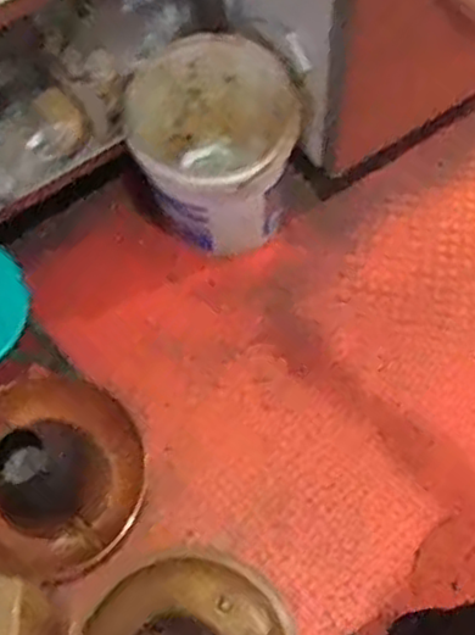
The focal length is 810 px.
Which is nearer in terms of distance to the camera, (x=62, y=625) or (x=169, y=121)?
(x=62, y=625)

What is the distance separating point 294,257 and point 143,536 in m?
0.67

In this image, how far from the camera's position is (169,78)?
1645mm

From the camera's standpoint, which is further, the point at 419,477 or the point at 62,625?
the point at 419,477

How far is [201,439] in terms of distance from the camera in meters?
1.59

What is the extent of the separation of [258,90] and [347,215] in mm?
336

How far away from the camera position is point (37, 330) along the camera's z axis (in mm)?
1446

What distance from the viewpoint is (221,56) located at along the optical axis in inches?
64.83

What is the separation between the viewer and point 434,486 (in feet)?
5.11

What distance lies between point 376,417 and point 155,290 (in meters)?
0.55

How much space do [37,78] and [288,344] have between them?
71.2 cm

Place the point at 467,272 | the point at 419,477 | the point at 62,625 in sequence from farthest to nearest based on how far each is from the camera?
the point at 467,272
the point at 419,477
the point at 62,625

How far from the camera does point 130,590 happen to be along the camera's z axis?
1328mm

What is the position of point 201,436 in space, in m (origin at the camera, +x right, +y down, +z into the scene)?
(-0.069, 0.235, 1.596)

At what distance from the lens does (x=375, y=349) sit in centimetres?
168.1

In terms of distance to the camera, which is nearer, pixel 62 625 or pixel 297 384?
pixel 62 625

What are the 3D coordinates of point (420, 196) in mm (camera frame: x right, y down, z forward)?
(416, -272, 1823)

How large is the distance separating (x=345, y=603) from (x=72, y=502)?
1.736 feet

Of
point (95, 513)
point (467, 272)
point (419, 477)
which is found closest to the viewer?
point (95, 513)

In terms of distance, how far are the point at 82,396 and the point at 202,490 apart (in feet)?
0.98

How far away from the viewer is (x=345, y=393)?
1.65 meters

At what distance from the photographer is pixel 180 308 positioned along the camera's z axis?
69.03 inches

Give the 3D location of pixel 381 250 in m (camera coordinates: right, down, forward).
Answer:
(0.318, -0.146, 1.768)
